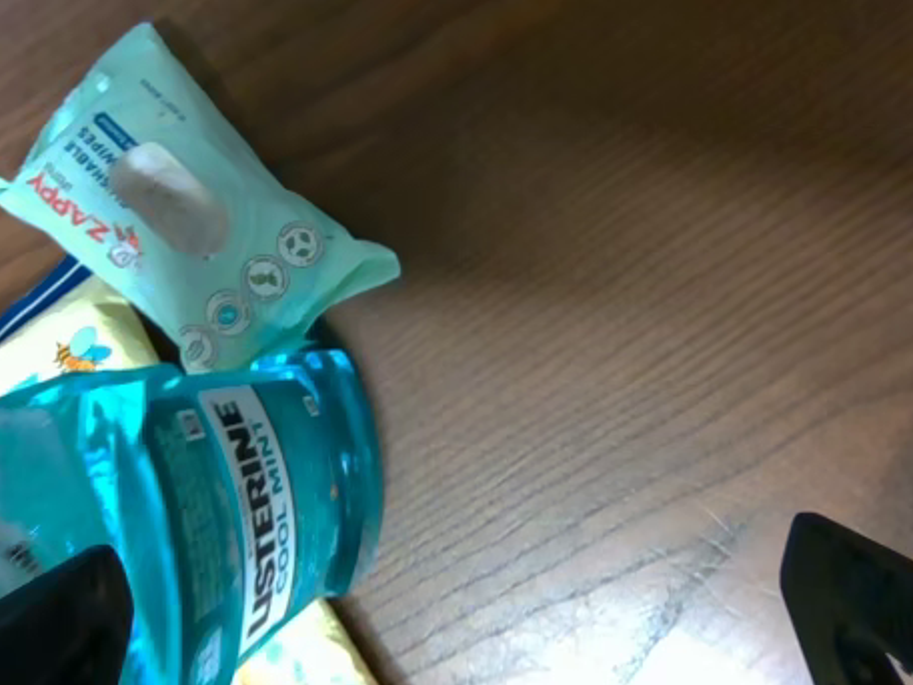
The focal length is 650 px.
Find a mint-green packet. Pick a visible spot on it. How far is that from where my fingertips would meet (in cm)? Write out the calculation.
Where the fingertips would meet: at (435, 592), depth ~ 9.5 cm
Mint-green packet: at (235, 293), depth ~ 20.3 cm
Ahead = object depth - fingertip depth = 20.3 - 9.5 = 10.8 cm
Right of the fingertips ~ -6.3 cm
Down from the fingertips ~ -5.4 cm
Straight-line distance = sqrt(ahead**2 + right**2 + down**2) = sqrt(10.8**2 + (-6.3)**2 + (-5.4)**2) = 13.6 cm
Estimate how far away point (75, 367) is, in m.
0.209
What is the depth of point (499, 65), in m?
0.230
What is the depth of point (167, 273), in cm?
20.1
